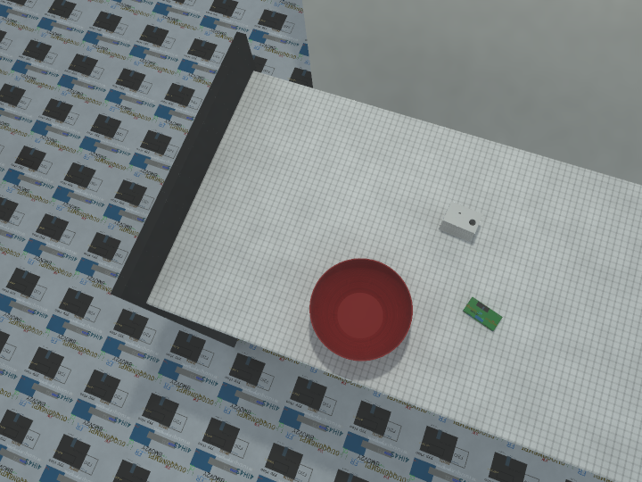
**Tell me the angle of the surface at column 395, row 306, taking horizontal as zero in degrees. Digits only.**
50

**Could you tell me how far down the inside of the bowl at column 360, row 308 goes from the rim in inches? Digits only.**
3.1

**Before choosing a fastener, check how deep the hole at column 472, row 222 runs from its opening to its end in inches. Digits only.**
0.9

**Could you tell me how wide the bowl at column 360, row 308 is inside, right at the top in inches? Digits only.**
6.8

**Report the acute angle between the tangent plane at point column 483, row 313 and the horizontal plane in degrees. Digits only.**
0

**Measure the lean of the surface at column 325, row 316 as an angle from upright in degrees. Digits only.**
40

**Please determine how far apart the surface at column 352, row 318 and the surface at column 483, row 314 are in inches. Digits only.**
9.4

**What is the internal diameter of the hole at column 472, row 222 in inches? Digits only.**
0.5

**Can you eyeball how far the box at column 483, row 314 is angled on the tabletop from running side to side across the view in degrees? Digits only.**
36

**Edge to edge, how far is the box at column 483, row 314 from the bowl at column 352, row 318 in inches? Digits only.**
4.5

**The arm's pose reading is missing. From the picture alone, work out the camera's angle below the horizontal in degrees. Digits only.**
73

